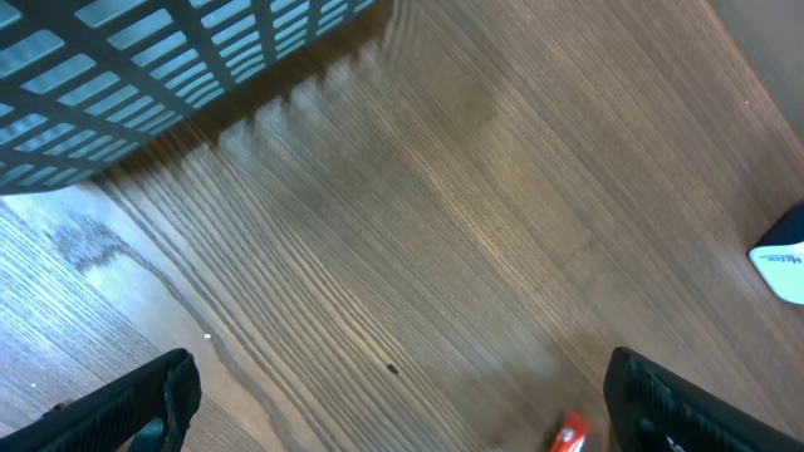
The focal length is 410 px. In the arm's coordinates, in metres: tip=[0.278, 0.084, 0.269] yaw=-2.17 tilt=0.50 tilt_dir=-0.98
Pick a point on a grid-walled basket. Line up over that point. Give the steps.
Grid-walled basket: at (116, 64)
Where the gripper would land: (339, 265)
Gap right in the picture: about -0.108 m
Gap up in the picture: about 0.105 m
Picture right, in the arm's axes = (cos(yaw), sin(yaw)) = (cos(-2.17), sin(-2.17)) = (-0.564, -0.826)
Picture up, in the arm's axes = (-sin(yaw), cos(yaw)) = (0.826, -0.564)
Move = gap right * picture right + gap up * picture up = -0.108 * (-0.564, -0.826) + 0.105 * (0.826, -0.564) = (0.148, 0.030) m
New position = tip + move = (0.278, 0.084) + (0.148, 0.030) = (0.426, 0.114) m
Distance to move = sqrt(0.148^2 + 0.030^2) = 0.151 m
Lined up to begin with (within 0.02 m)? 0.151 >= 0.02, so no
